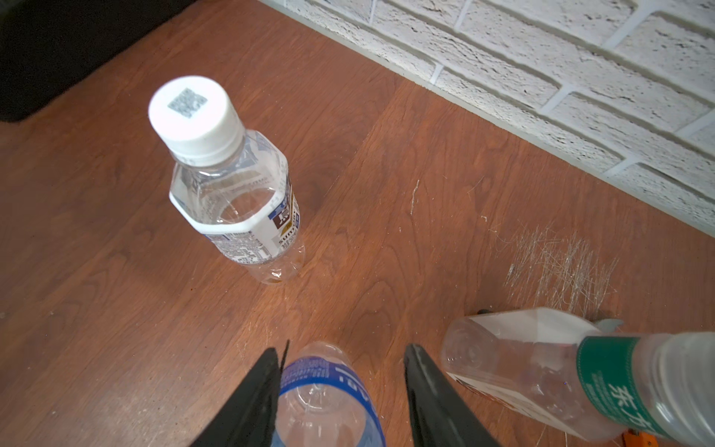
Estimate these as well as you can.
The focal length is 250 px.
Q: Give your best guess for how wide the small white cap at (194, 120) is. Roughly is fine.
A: 3 cm
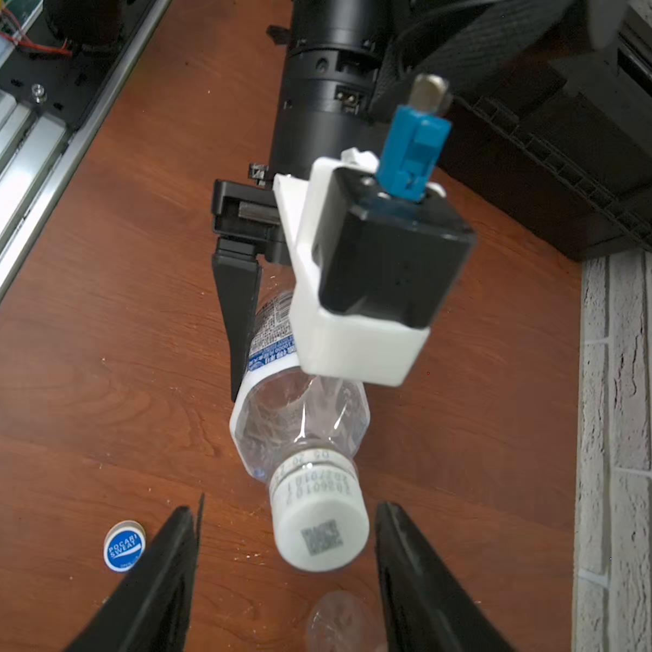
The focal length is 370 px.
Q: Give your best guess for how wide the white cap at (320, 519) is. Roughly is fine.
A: 3 cm
